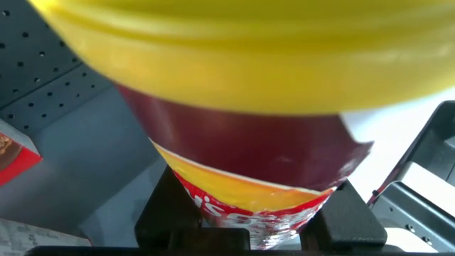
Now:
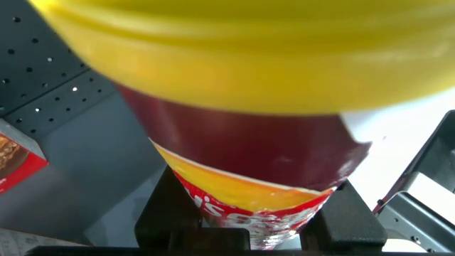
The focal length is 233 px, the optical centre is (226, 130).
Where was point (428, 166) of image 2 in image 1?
[421, 156]
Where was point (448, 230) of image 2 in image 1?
[443, 218]
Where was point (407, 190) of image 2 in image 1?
[401, 180]
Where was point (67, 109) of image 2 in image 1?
[61, 104]
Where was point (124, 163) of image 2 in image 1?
[119, 157]
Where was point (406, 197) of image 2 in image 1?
[400, 187]
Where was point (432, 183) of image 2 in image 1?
[426, 173]
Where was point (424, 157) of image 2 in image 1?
[417, 148]
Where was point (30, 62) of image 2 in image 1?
[21, 57]
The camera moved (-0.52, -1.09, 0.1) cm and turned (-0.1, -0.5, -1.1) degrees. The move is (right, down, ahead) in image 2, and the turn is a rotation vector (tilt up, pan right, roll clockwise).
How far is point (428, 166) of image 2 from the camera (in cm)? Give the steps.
Match in image 1: (421, 156)
Lens distortion: small
With the camera's turn undone = (421, 156) rotated by (0.1, 0.5, 1.1) degrees = (424, 160)
Shift in y = 160 − 166 = -6 px, too small to triangulate
Depth ≈ 40.0 cm
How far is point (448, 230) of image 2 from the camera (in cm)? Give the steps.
Match in image 1: (443, 218)
Lens distortion: small
With the camera's turn undone = (443, 218) rotated by (0.1, 0.5, 1.1) degrees = (445, 222)
Shift in y = 222 − 230 = -8 px, too small to triangulate
Depth ≈ 35.2 cm
